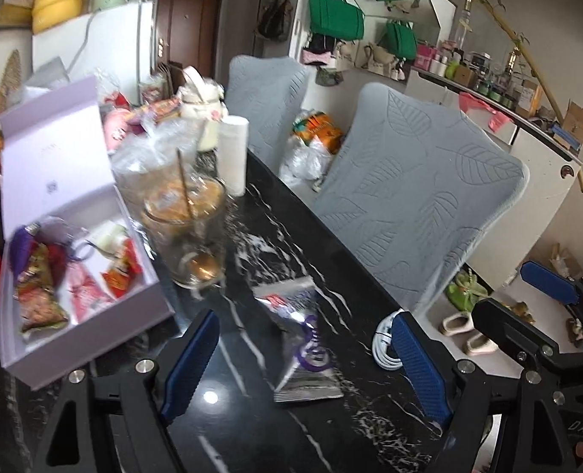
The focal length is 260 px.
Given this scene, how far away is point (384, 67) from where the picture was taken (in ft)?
6.402

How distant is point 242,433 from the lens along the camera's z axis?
0.181 meters

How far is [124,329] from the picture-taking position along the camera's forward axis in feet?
0.724

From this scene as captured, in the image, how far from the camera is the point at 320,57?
1.565 m

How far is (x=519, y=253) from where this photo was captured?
1095 millimetres

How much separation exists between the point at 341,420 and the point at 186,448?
146 millimetres

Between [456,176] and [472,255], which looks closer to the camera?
[456,176]

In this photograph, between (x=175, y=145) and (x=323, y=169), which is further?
(x=323, y=169)

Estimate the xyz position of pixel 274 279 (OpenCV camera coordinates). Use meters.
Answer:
(-0.020, 0.053, 0.317)

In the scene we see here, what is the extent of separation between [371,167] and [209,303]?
0.473m

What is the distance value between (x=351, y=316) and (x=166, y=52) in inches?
157.04

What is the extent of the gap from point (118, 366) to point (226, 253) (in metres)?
0.200

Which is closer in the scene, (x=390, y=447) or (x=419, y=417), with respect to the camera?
(x=390, y=447)

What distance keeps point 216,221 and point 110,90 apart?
71.3cm

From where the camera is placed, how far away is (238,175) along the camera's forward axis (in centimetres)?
41.7

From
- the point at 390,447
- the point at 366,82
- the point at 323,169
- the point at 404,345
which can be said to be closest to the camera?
the point at 404,345

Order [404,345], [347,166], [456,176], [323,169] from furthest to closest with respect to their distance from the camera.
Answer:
[323,169]
[347,166]
[456,176]
[404,345]

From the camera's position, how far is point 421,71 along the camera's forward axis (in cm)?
124.7

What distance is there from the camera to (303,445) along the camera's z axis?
0.177m

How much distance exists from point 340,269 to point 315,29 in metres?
1.825

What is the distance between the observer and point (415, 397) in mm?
216

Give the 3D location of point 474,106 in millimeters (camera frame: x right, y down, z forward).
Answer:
(915, -670, 964)

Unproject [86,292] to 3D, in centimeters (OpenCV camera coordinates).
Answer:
(-25.1, 6.6, 24.2)
